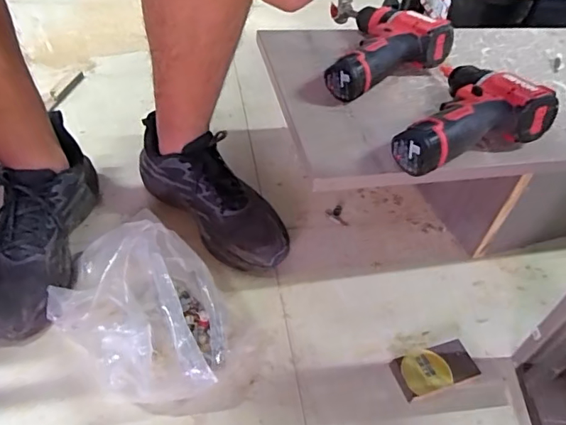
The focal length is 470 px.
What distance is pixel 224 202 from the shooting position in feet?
2.069

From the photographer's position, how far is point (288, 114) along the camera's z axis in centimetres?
54.2

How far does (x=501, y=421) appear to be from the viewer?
53.5 centimetres

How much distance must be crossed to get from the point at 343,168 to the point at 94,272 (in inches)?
13.67

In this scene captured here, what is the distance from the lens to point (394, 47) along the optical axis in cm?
58.1

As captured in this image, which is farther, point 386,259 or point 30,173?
point 386,259

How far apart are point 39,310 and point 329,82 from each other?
427 millimetres

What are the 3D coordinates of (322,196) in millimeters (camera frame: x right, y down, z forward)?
(64, -26, 768)

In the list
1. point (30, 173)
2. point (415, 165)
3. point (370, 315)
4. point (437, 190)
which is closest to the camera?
point (415, 165)

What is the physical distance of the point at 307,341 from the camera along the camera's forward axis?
582 mm

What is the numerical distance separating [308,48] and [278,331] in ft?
1.251

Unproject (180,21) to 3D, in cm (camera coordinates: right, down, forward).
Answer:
(-10.4, -19.2, 47.4)

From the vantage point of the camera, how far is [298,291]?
24.80 inches

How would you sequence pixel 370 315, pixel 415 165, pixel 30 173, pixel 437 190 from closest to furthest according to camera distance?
pixel 415 165
pixel 30 173
pixel 370 315
pixel 437 190

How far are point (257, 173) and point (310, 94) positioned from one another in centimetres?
24.9

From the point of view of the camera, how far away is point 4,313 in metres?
0.525

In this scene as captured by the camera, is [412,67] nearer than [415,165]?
No

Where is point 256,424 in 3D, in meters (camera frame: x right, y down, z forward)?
(-0.029, 0.228, 0.508)

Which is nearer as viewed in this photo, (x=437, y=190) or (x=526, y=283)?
(x=526, y=283)

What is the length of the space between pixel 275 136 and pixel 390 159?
40.7 cm

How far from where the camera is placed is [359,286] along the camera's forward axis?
64.9cm

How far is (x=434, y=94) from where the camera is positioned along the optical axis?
23.61 inches

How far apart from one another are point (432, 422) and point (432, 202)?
35.4cm
